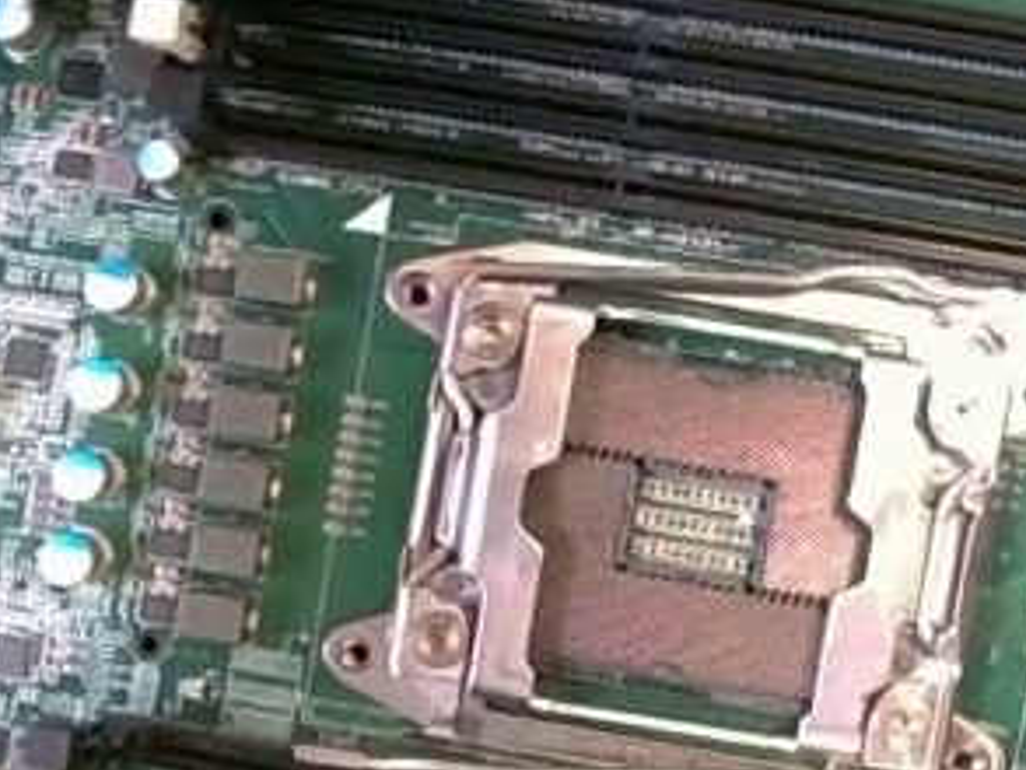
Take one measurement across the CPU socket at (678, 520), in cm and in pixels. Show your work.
Actual size ~ 8.3 cm
Opposite edges: (417, 503), (980, 541)
Size in the image = sqrt((980 - 417)**2 + (541 - 503)**2) = 564 px
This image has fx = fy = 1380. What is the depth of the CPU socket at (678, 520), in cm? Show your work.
Depth = focal length * actual size / size in the image = 1380 * 8.3 / 564 = 20.3 cm
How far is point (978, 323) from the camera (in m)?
0.202
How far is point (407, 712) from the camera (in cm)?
21.0
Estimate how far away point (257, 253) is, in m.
0.205
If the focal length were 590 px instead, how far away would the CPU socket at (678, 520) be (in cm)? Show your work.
Depth = focal length * actual size / size in the image = 590 * 8.3 / 564 = 8.7 cm
